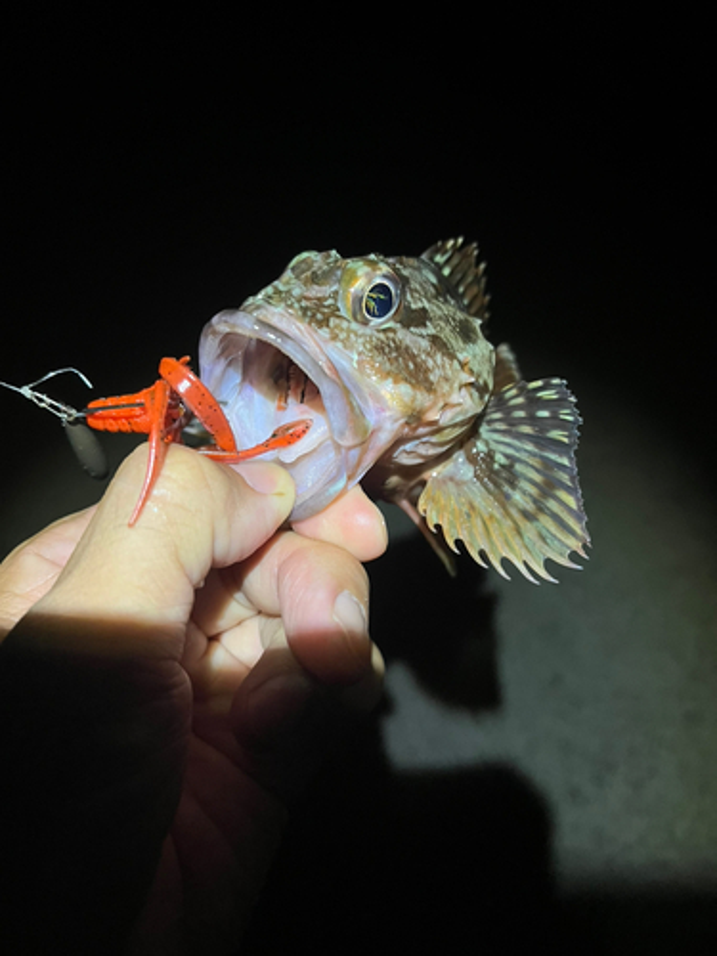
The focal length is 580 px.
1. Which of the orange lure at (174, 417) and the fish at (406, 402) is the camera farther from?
the fish
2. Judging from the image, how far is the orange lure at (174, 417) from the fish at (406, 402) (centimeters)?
5.6 centimeters
